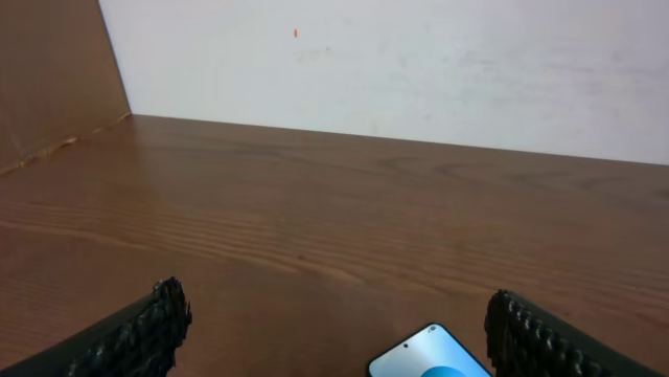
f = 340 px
### Work out whether the spot at (458, 314) or the spot at (304, 118) is the more distant one.
The spot at (304, 118).

### Work out whether the spot at (558, 159) or the spot at (540, 256) is the more distant one.
The spot at (558, 159).

### Work out whether the spot at (332, 301) or the spot at (506, 49) is the more distant one.
The spot at (506, 49).

### Estimate the camera's range to the spot at (550, 358).
7.3 cm from the camera.

